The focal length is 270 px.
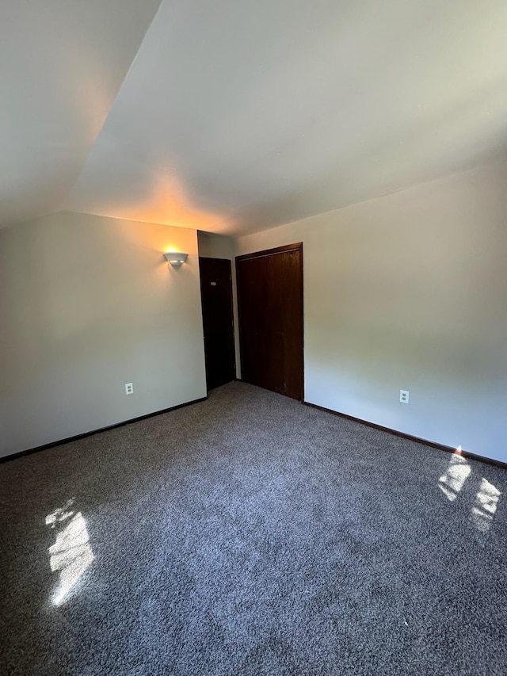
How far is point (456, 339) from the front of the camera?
225 centimetres

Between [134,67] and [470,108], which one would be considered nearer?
[134,67]

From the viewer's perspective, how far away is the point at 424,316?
240cm

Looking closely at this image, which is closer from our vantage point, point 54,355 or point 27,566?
point 27,566

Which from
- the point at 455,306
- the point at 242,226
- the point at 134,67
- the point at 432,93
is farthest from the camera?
the point at 242,226

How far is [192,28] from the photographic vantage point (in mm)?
876

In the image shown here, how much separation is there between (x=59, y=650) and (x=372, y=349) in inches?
112

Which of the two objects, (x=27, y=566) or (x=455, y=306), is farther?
(x=455, y=306)

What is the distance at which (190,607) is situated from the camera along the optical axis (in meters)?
1.23

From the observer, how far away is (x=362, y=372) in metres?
2.90

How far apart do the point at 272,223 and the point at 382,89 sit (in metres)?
2.19

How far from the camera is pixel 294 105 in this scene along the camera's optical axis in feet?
4.19

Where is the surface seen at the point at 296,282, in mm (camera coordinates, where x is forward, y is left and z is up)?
(3434, -542, 696)

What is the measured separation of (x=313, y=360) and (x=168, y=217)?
7.59 feet

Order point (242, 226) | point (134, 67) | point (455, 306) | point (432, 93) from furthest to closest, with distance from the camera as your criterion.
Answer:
point (242, 226) > point (455, 306) > point (432, 93) > point (134, 67)

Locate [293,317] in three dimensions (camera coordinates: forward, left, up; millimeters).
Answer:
(3555, -520, 268)

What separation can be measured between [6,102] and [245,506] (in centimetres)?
234

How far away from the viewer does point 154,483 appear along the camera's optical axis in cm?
210

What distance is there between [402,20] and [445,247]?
1.73 metres

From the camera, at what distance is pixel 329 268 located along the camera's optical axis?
3.05 meters

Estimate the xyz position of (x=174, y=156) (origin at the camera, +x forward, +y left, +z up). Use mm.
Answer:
(1630, 470, 1081)

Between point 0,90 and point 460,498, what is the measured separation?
10.3 feet

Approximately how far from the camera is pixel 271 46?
0.96 metres
